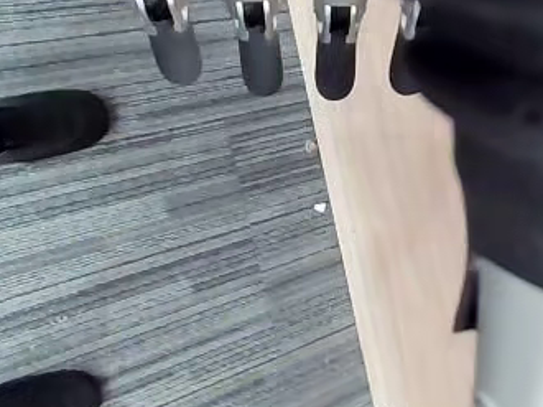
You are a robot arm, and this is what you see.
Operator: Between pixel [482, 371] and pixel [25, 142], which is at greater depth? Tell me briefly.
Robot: It's pixel [25, 142].
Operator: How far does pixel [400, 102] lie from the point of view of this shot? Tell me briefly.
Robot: Close to 24.6 inches.
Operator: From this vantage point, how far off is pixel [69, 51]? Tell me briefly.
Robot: Looks like 22.1 inches.
